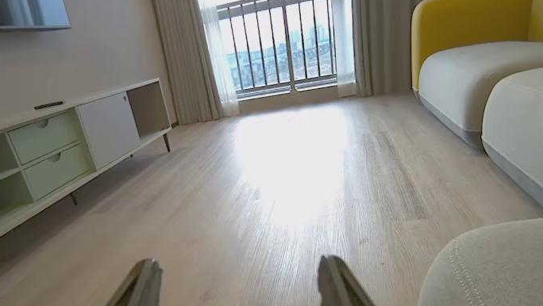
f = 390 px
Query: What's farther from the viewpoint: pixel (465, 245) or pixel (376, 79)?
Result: pixel (376, 79)
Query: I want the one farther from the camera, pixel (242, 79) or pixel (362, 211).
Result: pixel (242, 79)
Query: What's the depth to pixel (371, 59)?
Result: 342 centimetres
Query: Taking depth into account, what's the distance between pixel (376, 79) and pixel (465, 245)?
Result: 313 centimetres
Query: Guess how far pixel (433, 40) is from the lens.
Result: 260 centimetres
